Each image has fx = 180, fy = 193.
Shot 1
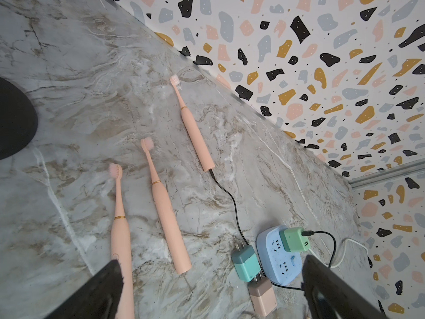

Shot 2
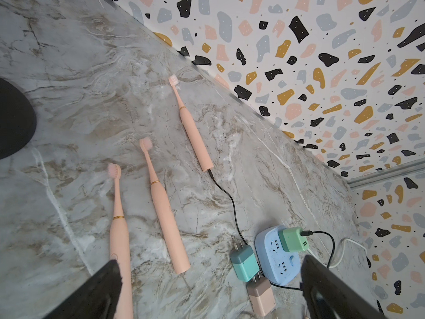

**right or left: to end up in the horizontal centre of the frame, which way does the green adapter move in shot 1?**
Left

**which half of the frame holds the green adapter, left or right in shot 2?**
Right

